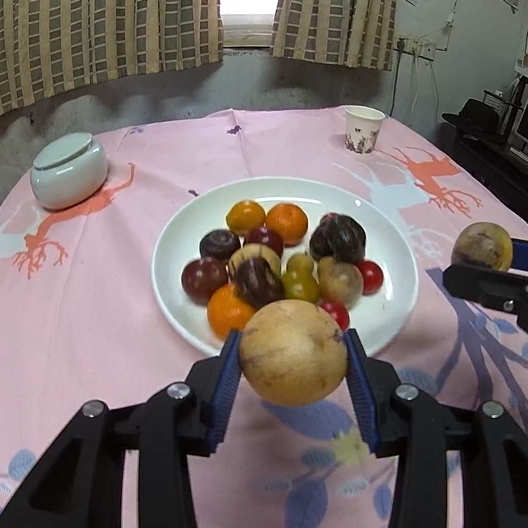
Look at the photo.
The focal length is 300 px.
Q: Is it wrong to say that the round tan fruit @ [294, 351] sits right of the pale green lidded jar @ [67, 173] from the camera's point of view?
A: no
Q: To turn away from the white plate @ [397, 262], should the wrist camera pan right or left?
A: left
Q: Is the claim 'the round tan fruit @ [294, 351] is nearer the camera than the pale green lidded jar @ [67, 173]' false?
A: no
Q: If a portrait-mode effect kept the foreground crisp and blurred the background, which of the pale green lidded jar @ [67, 173] or the round tan fruit @ [294, 351] would end up sharper?
A: the round tan fruit
